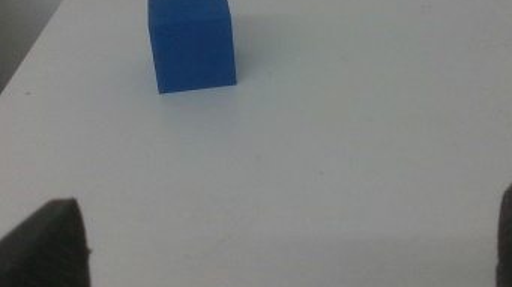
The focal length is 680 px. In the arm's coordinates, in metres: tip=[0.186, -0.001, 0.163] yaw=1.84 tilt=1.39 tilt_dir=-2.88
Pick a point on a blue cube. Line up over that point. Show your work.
Blue cube: pixel (191, 21)
Where the gripper would land: below the image
Gap right in the image ≈ -0.056 m
Gap up in the image ≈ 0.289 m
Image right, in the arm's axes = (cos(yaw), sin(yaw)) = (cos(1.84), sin(1.84)) = (-0.266, 0.964)
Image up, in the arm's axes = (-sin(yaw), cos(yaw)) = (-0.964, -0.266)
Move = gap right × image right + gap up × image up = -0.056 × (-0.266, 0.964) + 0.289 × (-0.964, -0.266) = (-0.264, -0.131) m
Goal = tip + move = (0.186, -0.001) + (-0.264, -0.131) = (-0.078, -0.132) m
Distance to move = √((-0.264)² + (-0.131)²) = 0.295 m
Lined up before the move (within 0.02 m)? 0.295 ≥ 0.02, so no
